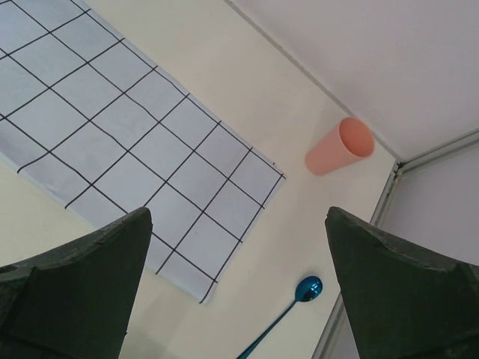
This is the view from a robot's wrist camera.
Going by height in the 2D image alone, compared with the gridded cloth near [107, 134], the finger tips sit lower.
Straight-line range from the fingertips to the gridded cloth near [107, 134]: 424mm.
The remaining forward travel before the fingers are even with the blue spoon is 90mm.
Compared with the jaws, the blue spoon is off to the right.
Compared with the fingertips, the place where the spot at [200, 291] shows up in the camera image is lower.
